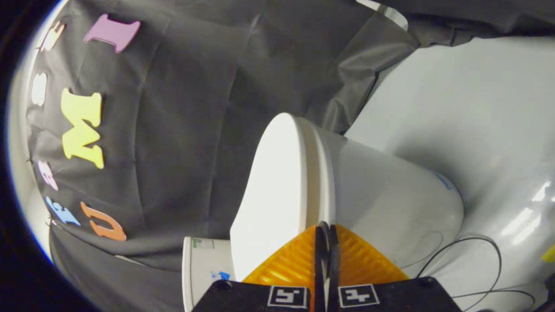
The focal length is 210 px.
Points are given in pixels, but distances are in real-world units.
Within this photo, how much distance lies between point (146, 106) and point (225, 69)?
1.287 ft

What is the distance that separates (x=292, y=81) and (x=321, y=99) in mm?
175

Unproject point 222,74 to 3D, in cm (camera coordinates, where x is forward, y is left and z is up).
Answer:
(81.5, 24.8, 37.8)

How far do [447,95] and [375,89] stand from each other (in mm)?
457

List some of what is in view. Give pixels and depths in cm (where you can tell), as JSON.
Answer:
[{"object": "floor", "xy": [494, 120], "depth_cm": 30.1}, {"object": "toilet", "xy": [388, 199]}, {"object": "black cloth wall", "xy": [215, 67], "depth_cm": 79.0}]

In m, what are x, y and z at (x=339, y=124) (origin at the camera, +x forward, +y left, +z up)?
(1.015, -0.305, 0.177)

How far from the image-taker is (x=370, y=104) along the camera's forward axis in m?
0.908

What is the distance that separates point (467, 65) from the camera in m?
0.387

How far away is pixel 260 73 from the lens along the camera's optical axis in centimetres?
84.5

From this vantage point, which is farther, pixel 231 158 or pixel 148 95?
pixel 231 158

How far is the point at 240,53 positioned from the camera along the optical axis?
77.8 centimetres

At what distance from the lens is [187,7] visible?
569 millimetres

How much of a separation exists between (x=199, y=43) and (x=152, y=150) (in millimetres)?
562

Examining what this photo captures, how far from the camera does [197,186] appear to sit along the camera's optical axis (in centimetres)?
101.4

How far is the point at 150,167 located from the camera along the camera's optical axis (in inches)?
34.86

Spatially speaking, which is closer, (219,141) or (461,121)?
(461,121)

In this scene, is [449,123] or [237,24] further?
[237,24]

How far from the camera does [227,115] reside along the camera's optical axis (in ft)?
2.981
